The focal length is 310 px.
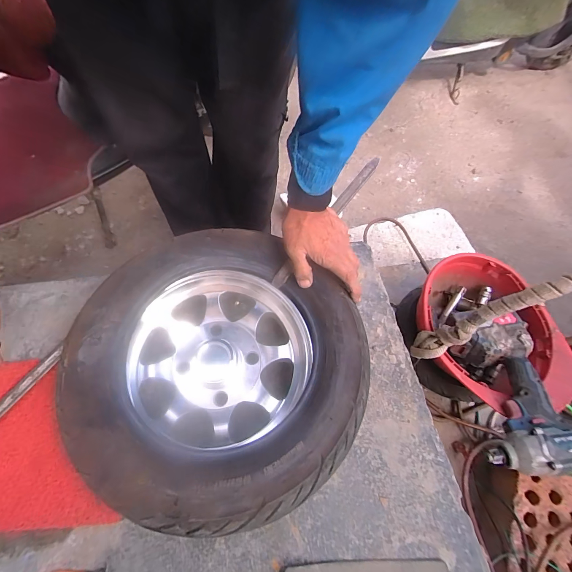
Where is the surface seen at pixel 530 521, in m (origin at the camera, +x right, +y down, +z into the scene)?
(0.359, 0.346, 0.459)

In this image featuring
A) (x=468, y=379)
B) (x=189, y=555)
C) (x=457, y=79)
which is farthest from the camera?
(x=457, y=79)

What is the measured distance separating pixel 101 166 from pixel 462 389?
1.00m

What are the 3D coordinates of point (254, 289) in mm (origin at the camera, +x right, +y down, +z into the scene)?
(-51, 6, 498)

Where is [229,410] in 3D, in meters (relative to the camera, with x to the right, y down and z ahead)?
(-0.078, 0.171, 0.428)

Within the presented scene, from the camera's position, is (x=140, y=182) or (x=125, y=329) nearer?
(x=125, y=329)

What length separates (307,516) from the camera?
0.42 metres

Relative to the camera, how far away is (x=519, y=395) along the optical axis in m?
0.47

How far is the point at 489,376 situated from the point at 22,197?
1063 mm

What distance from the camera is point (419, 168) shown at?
1262mm

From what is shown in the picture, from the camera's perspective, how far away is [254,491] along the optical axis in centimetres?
33.1

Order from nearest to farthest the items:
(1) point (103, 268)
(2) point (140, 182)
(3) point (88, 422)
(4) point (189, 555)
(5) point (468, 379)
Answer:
(3) point (88, 422) < (4) point (189, 555) < (5) point (468, 379) < (1) point (103, 268) < (2) point (140, 182)

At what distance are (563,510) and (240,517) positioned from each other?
488 mm

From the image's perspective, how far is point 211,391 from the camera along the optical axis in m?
0.44

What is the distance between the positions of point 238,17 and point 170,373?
19.23 inches

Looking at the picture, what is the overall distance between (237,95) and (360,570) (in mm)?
677

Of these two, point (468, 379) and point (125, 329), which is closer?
point (125, 329)

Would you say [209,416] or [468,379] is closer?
[209,416]

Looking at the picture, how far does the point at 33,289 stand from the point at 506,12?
6.315ft

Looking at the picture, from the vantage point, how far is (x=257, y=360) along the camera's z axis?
0.46m

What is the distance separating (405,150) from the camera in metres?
1.30

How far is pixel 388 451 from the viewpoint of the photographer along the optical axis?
45.6 centimetres

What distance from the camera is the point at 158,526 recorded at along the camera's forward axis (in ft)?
1.06
